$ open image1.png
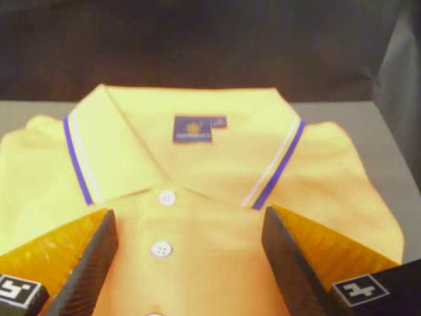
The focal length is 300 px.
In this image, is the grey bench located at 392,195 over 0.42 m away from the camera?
no
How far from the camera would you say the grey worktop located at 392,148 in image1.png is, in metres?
0.201 m
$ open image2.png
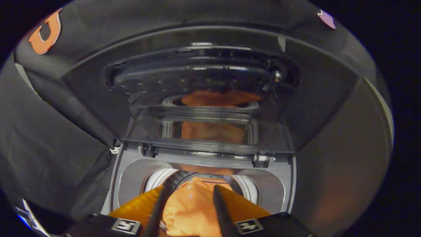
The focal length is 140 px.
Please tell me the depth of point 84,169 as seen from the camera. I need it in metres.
0.672 m
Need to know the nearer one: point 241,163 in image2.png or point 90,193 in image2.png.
point 241,163 in image2.png
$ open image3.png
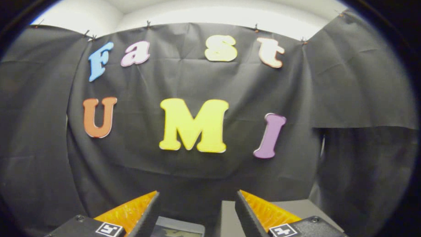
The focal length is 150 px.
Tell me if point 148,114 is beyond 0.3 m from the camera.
yes
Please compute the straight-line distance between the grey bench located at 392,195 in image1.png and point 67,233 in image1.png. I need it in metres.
0.193 m
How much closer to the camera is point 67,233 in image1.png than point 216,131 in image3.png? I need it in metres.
0.634 m
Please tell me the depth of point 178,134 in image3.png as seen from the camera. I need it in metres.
0.758 m
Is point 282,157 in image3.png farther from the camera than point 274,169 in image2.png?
yes
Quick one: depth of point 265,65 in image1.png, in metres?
0.568 m
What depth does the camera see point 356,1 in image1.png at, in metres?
0.408 m
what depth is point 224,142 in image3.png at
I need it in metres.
0.768 m
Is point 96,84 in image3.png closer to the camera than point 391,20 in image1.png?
no
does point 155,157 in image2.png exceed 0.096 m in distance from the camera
yes
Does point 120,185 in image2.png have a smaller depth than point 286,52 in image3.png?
yes
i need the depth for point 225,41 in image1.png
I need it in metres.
0.539 m
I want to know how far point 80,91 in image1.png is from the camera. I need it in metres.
0.641 m
